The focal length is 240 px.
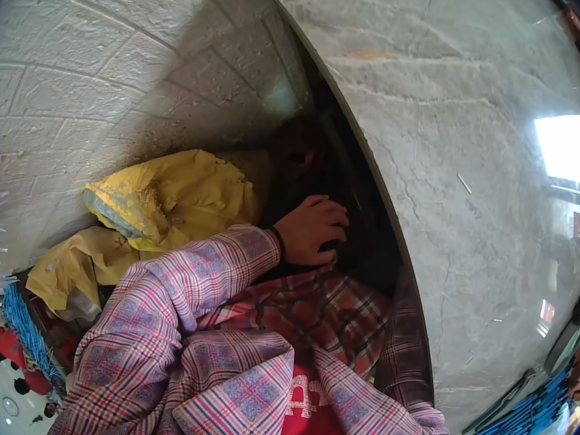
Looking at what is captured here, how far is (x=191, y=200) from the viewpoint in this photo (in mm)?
552

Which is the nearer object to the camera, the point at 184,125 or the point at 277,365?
the point at 277,365

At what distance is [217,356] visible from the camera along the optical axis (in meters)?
0.181

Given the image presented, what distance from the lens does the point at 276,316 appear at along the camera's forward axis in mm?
363

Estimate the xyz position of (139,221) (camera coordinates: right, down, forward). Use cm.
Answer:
(-30.7, 0.9, 40.8)

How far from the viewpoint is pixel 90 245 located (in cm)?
50.2

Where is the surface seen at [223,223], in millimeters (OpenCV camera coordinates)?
(-187, 17, 638)

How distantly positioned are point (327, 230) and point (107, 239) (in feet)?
2.311

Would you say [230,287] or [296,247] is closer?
[230,287]

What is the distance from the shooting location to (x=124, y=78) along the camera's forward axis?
19.7 cm

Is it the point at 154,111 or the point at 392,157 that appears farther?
the point at 154,111

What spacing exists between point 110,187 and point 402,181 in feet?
1.536

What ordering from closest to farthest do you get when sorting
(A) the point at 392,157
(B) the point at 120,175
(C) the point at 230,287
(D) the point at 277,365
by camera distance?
(A) the point at 392,157 < (D) the point at 277,365 < (C) the point at 230,287 < (B) the point at 120,175

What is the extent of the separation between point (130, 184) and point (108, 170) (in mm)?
118

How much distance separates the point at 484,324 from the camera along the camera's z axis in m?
0.143

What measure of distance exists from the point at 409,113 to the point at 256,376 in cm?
22.6

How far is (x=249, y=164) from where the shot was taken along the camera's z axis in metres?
0.713

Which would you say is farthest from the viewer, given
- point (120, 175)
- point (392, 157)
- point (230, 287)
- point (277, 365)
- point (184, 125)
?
point (184, 125)

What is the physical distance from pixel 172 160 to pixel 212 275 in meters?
0.313

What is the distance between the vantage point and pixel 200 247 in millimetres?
278

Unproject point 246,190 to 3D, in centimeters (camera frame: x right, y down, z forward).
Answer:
(-11.9, -7.4, 63.7)

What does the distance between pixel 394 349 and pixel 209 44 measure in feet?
1.622

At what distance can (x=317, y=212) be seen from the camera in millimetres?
389
